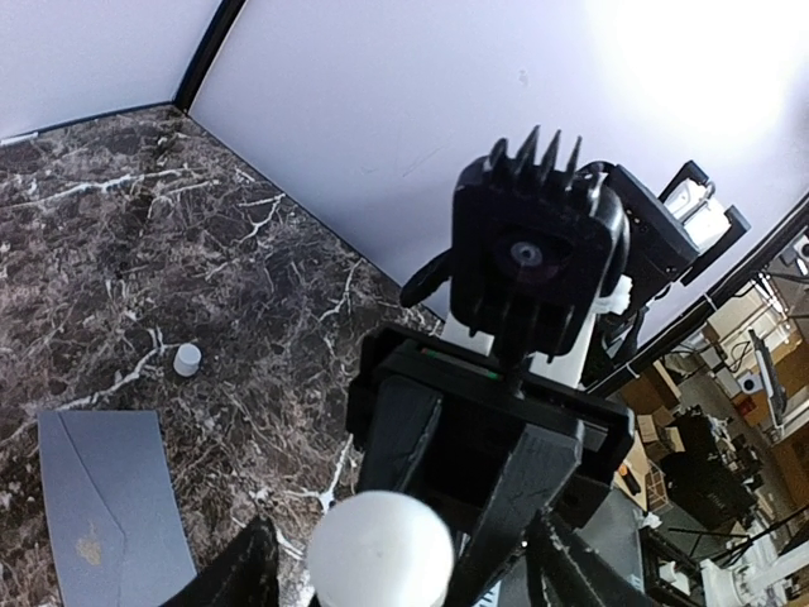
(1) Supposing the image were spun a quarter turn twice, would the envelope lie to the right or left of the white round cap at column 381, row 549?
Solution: Right
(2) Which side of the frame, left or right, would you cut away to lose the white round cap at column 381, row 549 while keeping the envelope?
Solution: Right
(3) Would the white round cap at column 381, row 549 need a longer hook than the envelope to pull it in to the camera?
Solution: No
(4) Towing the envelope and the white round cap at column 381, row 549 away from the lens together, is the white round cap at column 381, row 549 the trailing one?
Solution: Yes
